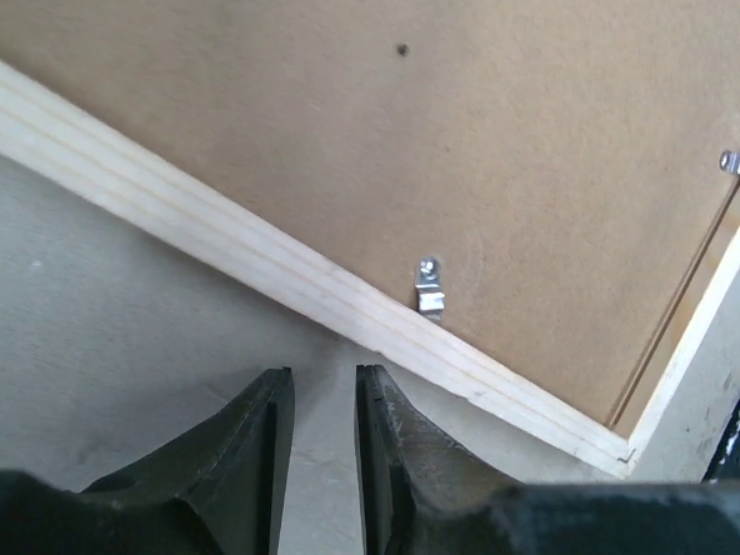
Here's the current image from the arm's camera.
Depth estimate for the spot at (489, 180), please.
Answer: About 16.4 centimeters.
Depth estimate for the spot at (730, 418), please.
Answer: About 28.4 centimeters.
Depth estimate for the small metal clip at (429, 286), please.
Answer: About 16.0 centimeters.
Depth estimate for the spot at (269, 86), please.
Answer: About 12.7 centimeters.
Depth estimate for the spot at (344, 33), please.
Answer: About 13.3 centimeters.
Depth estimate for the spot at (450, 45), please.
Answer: About 14.9 centimeters.
